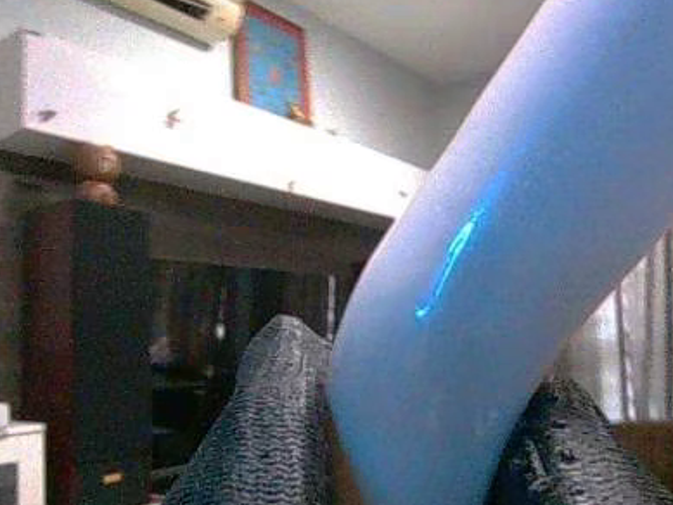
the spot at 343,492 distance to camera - 7.4 cm
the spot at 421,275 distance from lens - 7.2 cm
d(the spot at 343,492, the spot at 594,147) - 4.4 cm
